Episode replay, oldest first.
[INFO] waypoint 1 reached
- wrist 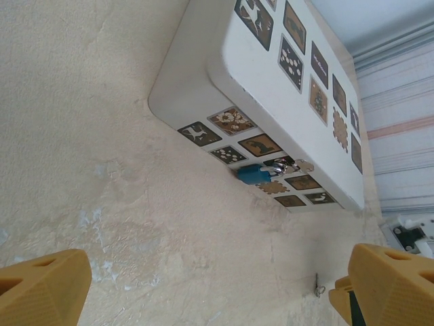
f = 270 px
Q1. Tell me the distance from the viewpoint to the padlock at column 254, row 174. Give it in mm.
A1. 250 mm

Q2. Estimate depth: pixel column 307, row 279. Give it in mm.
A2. 336 mm

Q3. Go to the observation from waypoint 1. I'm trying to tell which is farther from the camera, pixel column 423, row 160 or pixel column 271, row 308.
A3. pixel column 423, row 160

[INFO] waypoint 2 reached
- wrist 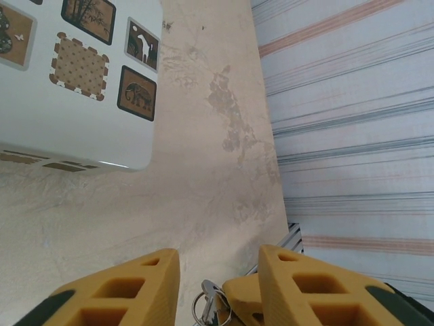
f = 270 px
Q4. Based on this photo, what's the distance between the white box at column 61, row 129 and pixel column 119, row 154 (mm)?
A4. 46 mm

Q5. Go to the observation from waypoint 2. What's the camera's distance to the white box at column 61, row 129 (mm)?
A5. 177 mm

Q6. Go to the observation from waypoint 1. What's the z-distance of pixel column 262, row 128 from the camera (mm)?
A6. 192 mm

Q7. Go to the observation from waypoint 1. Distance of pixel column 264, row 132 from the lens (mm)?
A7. 200 mm

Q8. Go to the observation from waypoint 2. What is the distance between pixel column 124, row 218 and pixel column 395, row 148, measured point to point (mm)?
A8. 570 mm

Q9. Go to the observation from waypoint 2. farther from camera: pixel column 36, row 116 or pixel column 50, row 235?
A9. pixel column 50, row 235

